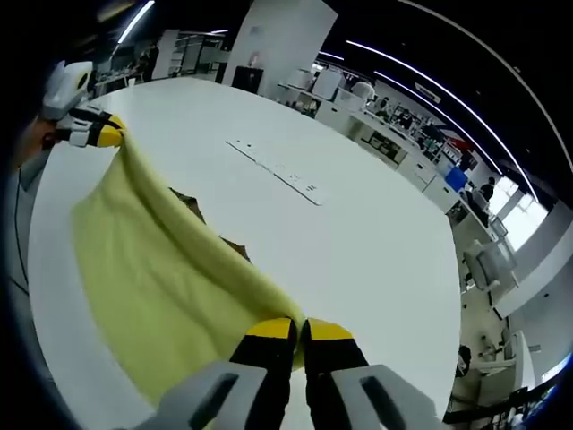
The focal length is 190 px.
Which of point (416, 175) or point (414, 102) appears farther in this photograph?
point (414, 102)

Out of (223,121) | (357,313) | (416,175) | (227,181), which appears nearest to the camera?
(357,313)

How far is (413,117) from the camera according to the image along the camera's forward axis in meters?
4.179

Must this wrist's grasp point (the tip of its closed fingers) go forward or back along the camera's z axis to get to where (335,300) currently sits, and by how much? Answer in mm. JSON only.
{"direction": "forward", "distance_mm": 109}

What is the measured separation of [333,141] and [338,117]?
5.060 ft

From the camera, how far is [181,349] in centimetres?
11.8

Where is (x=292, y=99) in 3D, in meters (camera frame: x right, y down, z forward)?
(-0.059, -1.998, 2.412)

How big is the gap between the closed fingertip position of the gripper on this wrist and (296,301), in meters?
0.097

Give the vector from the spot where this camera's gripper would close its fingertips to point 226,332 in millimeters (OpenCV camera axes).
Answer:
(-69, 30, 5)

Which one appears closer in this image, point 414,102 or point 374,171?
point 374,171

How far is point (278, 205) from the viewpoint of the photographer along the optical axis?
32.3 cm

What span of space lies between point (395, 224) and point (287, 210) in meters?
0.283

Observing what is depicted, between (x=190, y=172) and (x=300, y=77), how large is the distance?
8.026 ft

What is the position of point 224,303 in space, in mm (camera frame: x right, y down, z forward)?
(-60, 61, 142)

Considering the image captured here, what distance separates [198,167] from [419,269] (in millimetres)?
509

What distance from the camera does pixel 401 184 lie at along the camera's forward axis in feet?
2.202

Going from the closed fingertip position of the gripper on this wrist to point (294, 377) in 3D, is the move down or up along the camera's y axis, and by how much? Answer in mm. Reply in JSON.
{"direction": "down", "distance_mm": 99}

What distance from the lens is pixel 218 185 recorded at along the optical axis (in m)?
0.305

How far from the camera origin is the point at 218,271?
144mm

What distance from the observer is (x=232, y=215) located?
272 mm

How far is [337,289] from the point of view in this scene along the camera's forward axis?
0.817 feet

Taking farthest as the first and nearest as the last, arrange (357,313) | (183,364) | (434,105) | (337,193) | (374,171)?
1. (434,105)
2. (374,171)
3. (337,193)
4. (357,313)
5. (183,364)

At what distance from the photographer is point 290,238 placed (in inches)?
11.11

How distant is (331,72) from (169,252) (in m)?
2.464

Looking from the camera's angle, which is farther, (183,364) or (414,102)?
(414,102)

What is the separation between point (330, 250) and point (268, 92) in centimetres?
274.1

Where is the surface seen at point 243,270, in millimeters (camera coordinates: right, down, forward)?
(-38, 30, 133)
